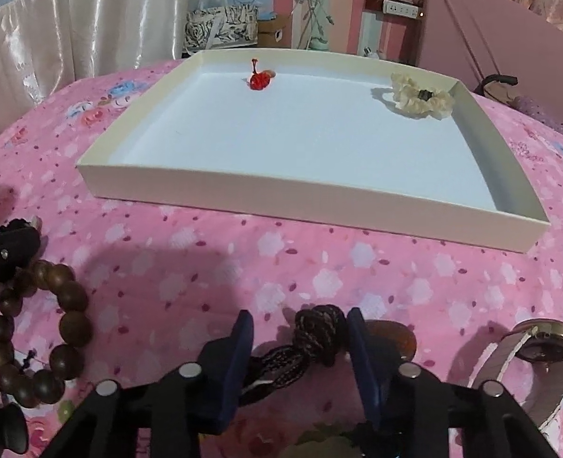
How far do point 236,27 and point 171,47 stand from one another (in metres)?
0.23

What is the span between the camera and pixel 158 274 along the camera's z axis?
15.0cm

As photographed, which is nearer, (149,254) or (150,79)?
(149,254)

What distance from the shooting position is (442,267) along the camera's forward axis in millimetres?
152

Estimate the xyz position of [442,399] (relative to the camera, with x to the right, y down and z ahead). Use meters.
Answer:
(0.041, 0.044, 0.057)

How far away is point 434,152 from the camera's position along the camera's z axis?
8.82 inches

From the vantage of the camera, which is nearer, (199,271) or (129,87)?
(199,271)

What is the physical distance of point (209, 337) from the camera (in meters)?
0.13

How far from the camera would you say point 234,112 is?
25.9cm

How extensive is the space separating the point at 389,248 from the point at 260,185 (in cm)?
8.3

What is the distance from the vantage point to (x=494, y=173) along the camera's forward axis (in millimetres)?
197

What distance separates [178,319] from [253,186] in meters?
0.08

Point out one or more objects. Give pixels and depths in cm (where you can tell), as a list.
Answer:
- pale strap [550,386]
- brown stone pendant [391,343]: 8.9 cm

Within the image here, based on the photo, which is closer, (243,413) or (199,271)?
(243,413)

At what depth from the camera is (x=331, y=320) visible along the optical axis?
115 millimetres

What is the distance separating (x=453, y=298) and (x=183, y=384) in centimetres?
14.2

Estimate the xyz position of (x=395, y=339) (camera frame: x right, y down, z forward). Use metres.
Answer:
(0.052, 0.051, 0.120)

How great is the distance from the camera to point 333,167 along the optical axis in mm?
205
